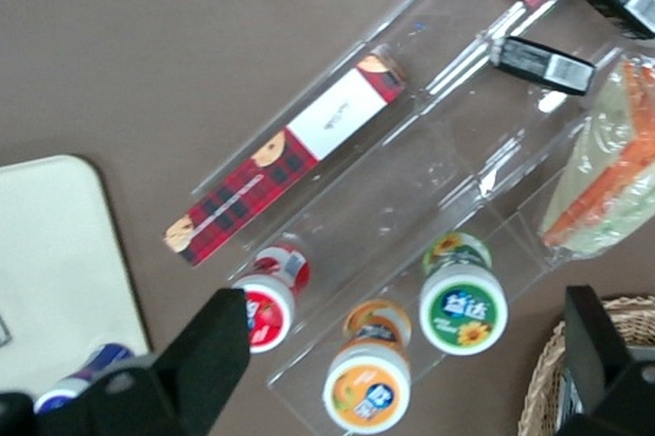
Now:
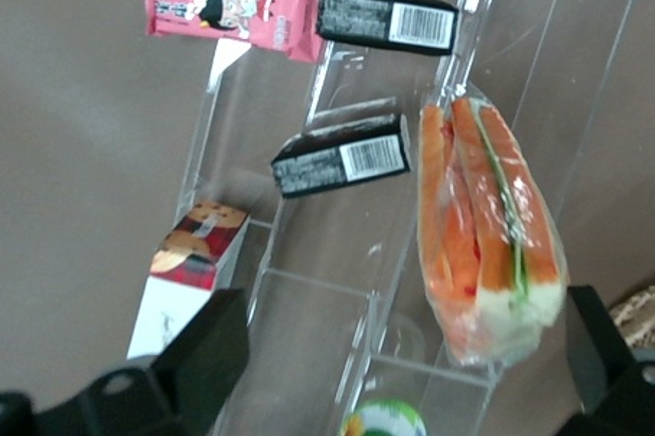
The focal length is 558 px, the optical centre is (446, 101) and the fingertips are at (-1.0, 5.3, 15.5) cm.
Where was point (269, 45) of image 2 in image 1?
out of view
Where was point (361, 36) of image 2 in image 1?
out of view
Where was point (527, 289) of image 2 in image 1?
out of view
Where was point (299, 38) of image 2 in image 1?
out of view
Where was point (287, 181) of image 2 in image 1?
[509, 55]
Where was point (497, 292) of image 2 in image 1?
out of view
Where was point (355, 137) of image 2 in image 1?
[565, 54]
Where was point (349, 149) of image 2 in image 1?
[558, 59]
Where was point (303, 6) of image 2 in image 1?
out of view
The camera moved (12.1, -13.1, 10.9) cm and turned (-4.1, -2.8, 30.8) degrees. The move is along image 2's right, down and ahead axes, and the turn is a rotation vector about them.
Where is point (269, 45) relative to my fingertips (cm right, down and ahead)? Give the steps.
In image 1: out of view, so can't triangulate
Estimated depth ~ 37.0 cm
Right of the camera = (x - centre x) * depth / focal length = (269 - 446) * 37.0 / 558 = -11.7 cm
Down from the camera = (y - centre y) * depth / focal length = (45 - 101) * 37.0 / 558 = -3.7 cm
From the fingertips = (right, down, depth) - fingertips = (-11.7, -3.7, 37.0) - (-1.0, 5.3, 15.5) = (-10.7, -9.0, 21.5) cm
Would the fingertips close on that exact spot? no
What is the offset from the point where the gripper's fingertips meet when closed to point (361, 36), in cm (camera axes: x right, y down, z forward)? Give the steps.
In image 1: out of view, so can't triangulate
Estimated depth ~ 29.5 cm
Right of the camera = (x - centre x) * depth / focal length = (361 - 446) * 29.5 / 558 = -4.5 cm
Down from the camera = (y - centre y) * depth / focal length = (36 - 101) * 29.5 / 558 = -3.4 cm
From the fingertips = (right, down, depth) - fingertips = (-4.5, -3.4, 29.5) - (-1.0, 5.3, 15.5) = (-3.5, -8.7, 14.0) cm
Would the fingertips close on that exact spot? no
